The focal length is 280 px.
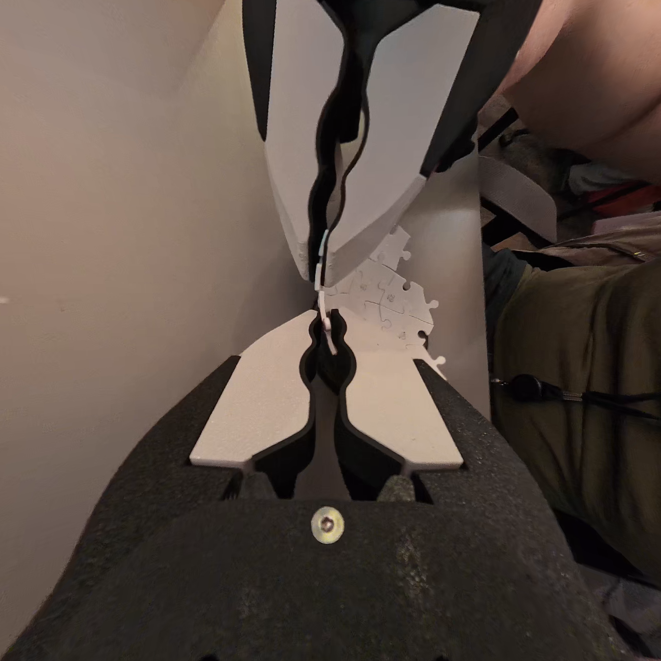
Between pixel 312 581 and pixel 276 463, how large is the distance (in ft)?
0.09

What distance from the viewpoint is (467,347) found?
0.722 feet

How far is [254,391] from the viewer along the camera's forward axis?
82 mm

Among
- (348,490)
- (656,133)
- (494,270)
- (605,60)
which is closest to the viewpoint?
(348,490)

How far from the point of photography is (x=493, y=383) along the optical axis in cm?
35.3

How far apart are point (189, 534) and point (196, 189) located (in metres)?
0.16

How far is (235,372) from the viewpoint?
8.8 centimetres

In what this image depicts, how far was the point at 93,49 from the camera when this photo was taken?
0.472 ft

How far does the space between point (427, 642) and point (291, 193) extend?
12.1 cm

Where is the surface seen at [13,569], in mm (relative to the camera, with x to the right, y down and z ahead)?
(-121, 91, 106)

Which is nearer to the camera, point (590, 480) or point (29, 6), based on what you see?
point (29, 6)

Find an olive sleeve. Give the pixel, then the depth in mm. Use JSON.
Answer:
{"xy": [579, 375], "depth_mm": 289}

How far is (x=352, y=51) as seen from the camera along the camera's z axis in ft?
0.30

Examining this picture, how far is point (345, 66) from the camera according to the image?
0.292ft

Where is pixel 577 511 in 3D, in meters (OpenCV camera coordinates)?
(0.284, 0.208, 0.318)

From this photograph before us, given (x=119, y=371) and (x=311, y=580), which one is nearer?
(x=311, y=580)

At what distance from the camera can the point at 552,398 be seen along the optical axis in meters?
0.30

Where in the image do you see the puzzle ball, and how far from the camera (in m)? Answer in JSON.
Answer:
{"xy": [393, 307], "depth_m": 0.179}

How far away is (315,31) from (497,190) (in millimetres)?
462

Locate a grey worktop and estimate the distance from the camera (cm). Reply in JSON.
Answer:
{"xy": [125, 214], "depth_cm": 13.9}
